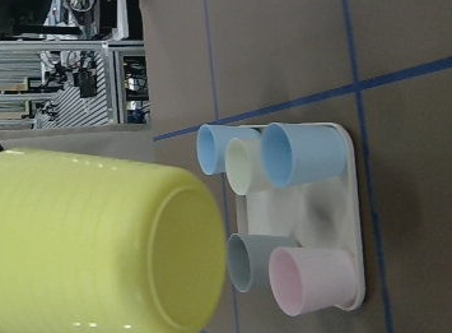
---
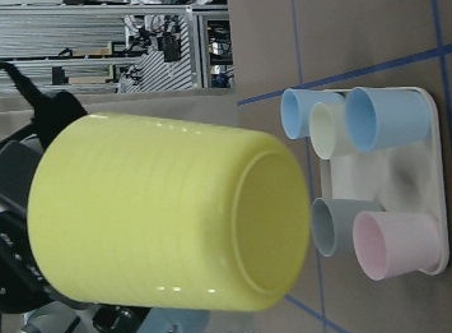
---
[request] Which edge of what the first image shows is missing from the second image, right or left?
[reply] Right
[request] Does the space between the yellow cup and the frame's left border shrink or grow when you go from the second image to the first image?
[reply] Shrink
